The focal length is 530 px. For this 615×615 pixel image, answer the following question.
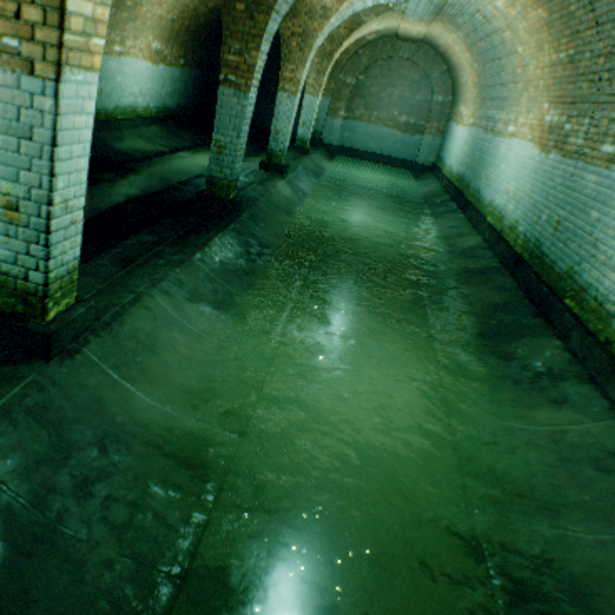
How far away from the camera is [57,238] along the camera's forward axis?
11.0ft

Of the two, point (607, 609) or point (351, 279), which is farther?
point (351, 279)

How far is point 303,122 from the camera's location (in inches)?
673

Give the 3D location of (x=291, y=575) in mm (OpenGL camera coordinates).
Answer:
(-109, -1504, -3070)

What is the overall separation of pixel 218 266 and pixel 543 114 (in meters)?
6.44

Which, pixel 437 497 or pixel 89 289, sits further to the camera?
pixel 89 289

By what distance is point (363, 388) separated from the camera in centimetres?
523

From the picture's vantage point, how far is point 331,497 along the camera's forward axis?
12.3 ft

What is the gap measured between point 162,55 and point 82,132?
14767mm

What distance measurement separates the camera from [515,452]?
458cm

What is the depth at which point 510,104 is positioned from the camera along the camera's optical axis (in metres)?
11.8

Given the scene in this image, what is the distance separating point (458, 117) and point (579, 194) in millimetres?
12235

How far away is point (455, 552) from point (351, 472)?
0.84 meters

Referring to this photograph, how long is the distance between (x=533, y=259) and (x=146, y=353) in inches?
245

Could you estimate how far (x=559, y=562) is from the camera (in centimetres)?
354

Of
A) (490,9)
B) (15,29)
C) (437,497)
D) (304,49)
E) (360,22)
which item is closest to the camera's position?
(15,29)

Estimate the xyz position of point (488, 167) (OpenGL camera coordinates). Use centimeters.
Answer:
(399, 317, -1253)

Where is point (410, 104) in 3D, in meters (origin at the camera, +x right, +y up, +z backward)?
(3.90, 8.01, -21.40)

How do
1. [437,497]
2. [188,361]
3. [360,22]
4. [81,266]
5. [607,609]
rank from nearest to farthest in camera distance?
[607,609] → [437,497] → [188,361] → [81,266] → [360,22]

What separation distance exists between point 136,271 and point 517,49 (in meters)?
9.17

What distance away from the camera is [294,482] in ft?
12.4

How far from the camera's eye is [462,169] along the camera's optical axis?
616 inches

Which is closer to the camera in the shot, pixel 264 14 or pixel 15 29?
pixel 15 29
